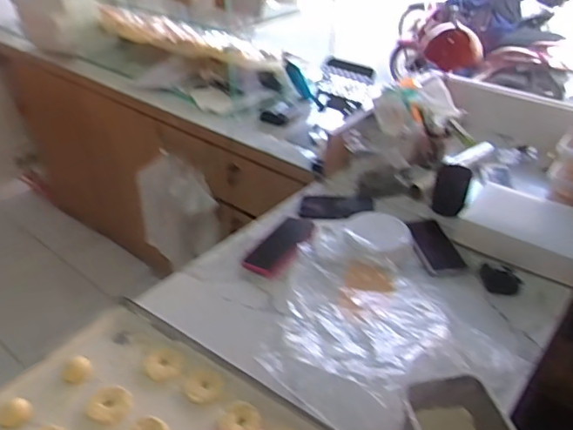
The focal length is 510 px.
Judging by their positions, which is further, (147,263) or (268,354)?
(147,263)

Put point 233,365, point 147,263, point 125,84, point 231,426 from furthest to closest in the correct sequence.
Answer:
1. point 147,263
2. point 125,84
3. point 233,365
4. point 231,426

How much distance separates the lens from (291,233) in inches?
40.55

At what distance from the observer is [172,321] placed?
0.84 m

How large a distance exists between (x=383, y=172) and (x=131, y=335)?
0.66m

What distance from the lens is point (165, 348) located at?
807mm

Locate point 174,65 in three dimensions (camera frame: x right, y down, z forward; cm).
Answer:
(-41.1, -54.8, 185.8)

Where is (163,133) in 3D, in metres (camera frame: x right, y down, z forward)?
(-0.394, -0.261, 1.621)

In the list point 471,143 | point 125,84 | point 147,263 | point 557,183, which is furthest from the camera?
point 147,263

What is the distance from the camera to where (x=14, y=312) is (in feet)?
6.52

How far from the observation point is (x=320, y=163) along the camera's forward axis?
1260mm

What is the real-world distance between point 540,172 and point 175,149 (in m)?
1.04

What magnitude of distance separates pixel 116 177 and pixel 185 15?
0.67 meters

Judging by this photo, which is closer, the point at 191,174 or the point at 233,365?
the point at 233,365

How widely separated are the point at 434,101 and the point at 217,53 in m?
0.82

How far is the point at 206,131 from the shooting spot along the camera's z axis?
1.45 m

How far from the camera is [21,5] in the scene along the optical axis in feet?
6.36

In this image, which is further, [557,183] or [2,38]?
[2,38]

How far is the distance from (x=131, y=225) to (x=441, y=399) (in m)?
1.62

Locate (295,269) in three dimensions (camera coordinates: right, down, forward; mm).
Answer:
(17, 102, 949)

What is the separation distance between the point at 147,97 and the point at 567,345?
1.37m

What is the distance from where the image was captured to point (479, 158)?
1.22 meters

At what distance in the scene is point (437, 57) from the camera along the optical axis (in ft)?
4.79
